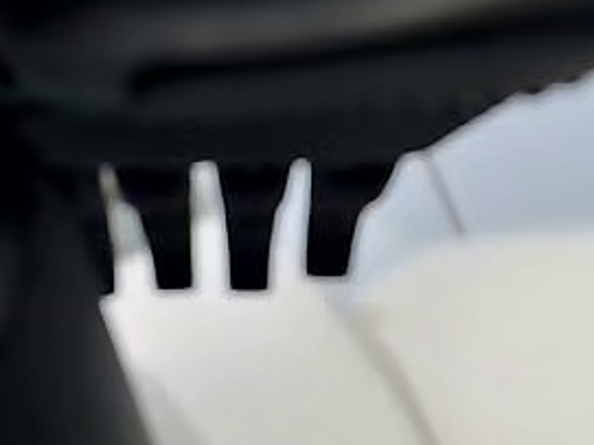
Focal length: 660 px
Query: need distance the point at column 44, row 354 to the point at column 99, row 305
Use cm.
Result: Just about 1 centimeter.
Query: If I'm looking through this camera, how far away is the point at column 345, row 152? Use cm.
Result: Roughly 7 centimeters from the viewpoint.
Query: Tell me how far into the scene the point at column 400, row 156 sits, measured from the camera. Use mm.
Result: The camera is 70 millimeters from the point at column 400, row 156.
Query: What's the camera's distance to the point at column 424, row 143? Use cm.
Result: About 7 centimeters from the camera.
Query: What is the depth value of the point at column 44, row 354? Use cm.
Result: The camera is 5 centimeters from the point at column 44, row 354.
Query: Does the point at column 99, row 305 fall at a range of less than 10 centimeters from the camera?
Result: yes
